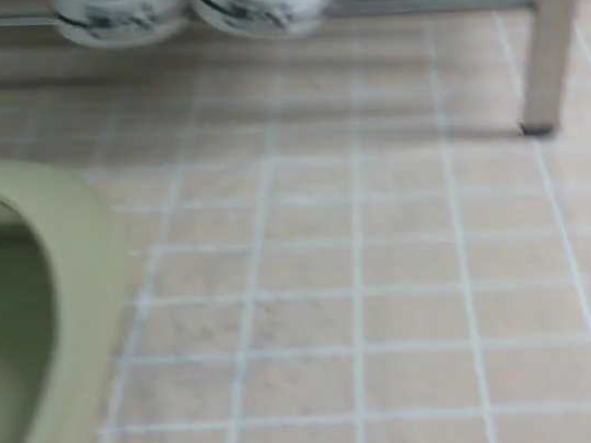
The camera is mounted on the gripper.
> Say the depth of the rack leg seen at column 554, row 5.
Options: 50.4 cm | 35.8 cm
50.4 cm
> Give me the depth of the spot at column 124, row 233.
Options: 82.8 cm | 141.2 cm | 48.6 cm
48.6 cm
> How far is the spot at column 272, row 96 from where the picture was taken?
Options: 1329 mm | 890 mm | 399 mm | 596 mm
596 mm
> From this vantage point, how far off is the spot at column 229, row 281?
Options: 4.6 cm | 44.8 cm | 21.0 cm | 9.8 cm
44.8 cm
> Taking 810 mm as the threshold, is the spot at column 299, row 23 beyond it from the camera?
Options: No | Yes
No
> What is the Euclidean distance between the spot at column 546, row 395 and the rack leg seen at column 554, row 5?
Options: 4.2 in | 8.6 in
8.6 in
